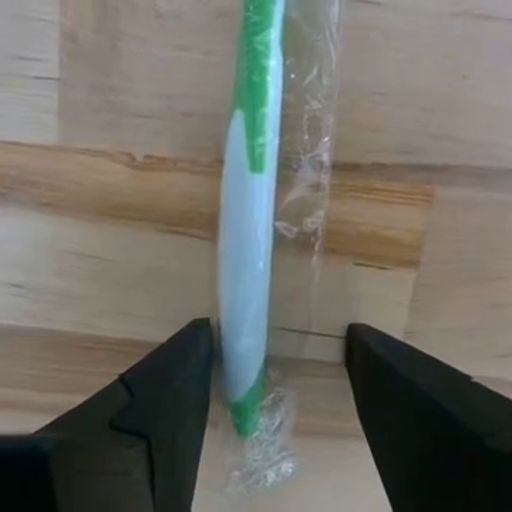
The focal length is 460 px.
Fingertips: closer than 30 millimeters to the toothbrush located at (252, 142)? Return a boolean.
false
